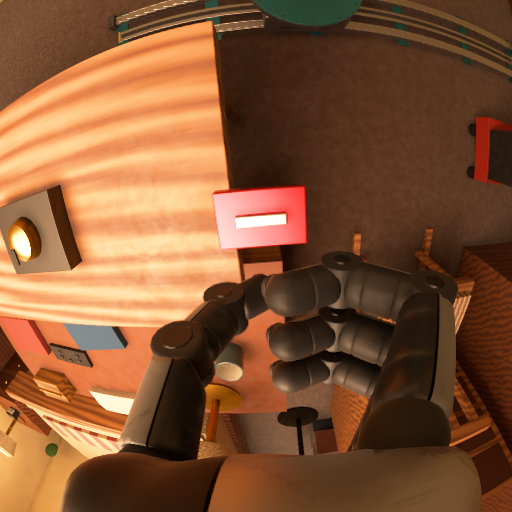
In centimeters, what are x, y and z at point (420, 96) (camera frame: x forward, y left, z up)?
(88.7, -78.8, 76.4)

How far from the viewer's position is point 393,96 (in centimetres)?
90.5

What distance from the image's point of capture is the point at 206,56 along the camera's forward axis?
0.832 feet

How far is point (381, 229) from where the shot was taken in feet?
3.898

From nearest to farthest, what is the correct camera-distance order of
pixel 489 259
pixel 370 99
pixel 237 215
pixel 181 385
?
pixel 181 385 < pixel 237 215 < pixel 370 99 < pixel 489 259

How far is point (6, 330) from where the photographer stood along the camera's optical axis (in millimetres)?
851

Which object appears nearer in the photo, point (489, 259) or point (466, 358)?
point (489, 259)

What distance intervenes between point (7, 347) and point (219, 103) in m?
3.036

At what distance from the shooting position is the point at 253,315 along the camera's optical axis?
0.120 metres

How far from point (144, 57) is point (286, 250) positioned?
1069 mm

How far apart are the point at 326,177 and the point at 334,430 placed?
6.038 ft

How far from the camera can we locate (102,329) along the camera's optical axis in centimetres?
73.7

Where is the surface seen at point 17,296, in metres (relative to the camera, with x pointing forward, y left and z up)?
(0.429, 0.580, -0.098)

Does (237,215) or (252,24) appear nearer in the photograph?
(237,215)

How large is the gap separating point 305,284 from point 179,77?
322 millimetres

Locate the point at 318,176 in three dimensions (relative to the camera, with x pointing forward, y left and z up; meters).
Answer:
(1.090, -0.279, 0.355)

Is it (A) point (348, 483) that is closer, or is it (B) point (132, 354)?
(A) point (348, 483)

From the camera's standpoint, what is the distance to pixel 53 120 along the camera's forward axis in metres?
0.277

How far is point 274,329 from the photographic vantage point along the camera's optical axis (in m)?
0.097

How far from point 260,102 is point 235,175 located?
0.344 metres

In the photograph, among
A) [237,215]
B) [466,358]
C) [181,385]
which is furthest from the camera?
[466,358]

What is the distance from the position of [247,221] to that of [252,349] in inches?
25.03

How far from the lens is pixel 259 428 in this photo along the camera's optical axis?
2.020m
